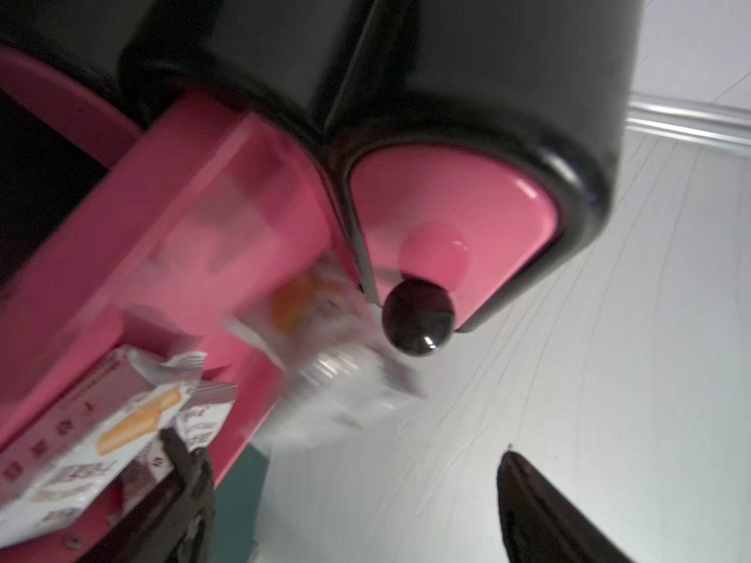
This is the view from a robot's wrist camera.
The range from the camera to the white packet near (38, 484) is 102 millimeters.
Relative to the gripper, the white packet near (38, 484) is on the left.
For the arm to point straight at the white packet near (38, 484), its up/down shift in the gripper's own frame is 10 millimeters down.
